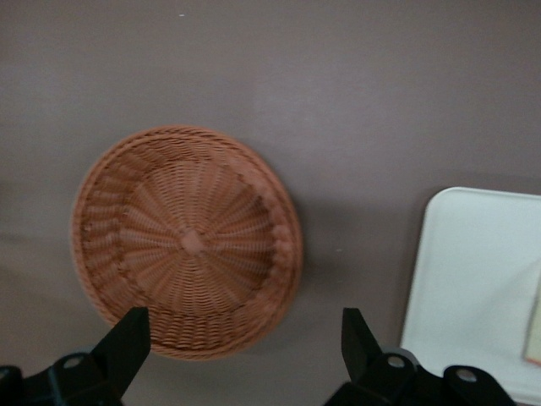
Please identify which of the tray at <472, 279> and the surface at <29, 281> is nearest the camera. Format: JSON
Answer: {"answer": "tray at <472, 279>"}
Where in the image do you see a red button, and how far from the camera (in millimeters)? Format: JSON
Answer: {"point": null, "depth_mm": null}
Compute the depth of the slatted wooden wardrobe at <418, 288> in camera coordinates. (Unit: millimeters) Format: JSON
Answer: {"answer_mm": null}
